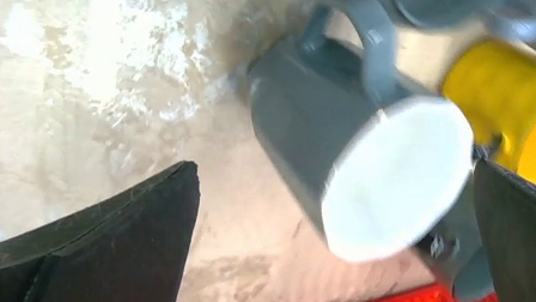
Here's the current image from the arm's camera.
Question: If the items were listed from top to bottom as they appear in the image, would the curved handle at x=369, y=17 come before the yellow mug?
[a] no
[b] yes
Answer: b

Question: After a horizontal flip of the picture, which one should I tell a viewer is the rightmost, the yellow mug or the curved handle?
[a] the yellow mug
[b] the curved handle
Answer: b

Question: If the curved handle drifted to the left in the image, would it gain clearance from the yellow mug?
[a] no
[b] yes
Answer: b

Question: At a constant speed, which of the yellow mug or the curved handle would the camera reach later if heading straight for it?
[a] the yellow mug
[b] the curved handle
Answer: a

Question: Rebuilding this photo as paper cutout layers, should the curved handle be placed behind the yellow mug?
[a] yes
[b] no
Answer: b

